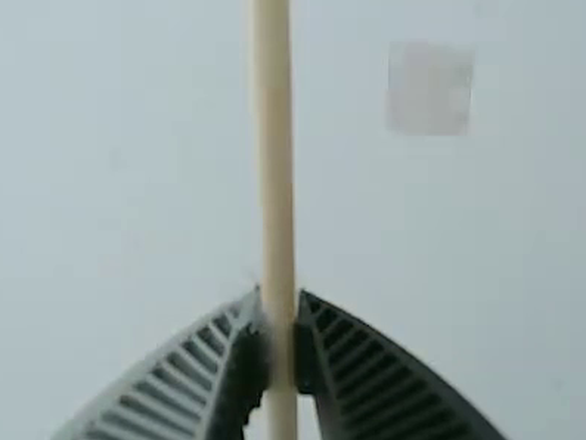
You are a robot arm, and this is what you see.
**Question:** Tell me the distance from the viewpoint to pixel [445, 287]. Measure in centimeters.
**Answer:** 40.6 centimeters

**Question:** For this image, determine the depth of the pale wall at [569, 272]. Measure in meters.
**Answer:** 0.408 meters

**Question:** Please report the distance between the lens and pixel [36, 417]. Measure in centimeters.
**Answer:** 41.9 centimeters

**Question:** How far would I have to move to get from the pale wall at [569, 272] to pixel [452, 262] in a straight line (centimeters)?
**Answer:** 7.4 centimeters

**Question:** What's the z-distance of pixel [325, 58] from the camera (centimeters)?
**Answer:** 37.1 centimeters

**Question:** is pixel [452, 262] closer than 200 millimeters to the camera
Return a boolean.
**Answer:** false

